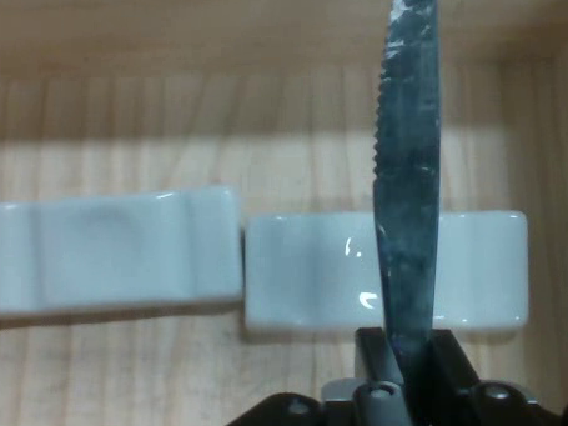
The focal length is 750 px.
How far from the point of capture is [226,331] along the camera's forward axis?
30.0 cm

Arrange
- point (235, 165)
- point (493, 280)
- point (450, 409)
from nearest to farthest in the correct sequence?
1. point (450, 409)
2. point (493, 280)
3. point (235, 165)

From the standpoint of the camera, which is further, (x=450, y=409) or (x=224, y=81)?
(x=224, y=81)

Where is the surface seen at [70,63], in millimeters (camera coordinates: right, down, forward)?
(-89, -63, 319)

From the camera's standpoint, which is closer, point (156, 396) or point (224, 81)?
point (156, 396)

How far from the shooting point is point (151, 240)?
0.955 ft

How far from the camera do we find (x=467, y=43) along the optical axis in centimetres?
31.0

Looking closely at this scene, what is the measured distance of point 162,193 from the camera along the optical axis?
0.965ft

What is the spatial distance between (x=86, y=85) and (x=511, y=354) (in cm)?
20.9

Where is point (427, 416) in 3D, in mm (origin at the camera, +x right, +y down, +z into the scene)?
(32, 46, 169)

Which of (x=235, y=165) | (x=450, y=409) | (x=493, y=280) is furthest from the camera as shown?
(x=235, y=165)

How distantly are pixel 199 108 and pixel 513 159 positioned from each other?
0.134 metres

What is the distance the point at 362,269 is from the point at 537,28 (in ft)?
0.385

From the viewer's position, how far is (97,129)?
325 millimetres

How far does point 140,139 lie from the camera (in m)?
0.323

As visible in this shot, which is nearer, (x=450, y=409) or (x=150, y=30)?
(x=450, y=409)

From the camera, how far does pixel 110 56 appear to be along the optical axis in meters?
0.315

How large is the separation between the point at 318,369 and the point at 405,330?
129mm

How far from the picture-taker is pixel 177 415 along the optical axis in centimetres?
29.2

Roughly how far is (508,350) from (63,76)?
0.218 metres

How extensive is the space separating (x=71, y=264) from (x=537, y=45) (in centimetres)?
20.6

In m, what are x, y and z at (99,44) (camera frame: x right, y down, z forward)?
(-0.074, -0.068, 0.306)

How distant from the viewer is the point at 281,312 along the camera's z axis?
284 millimetres
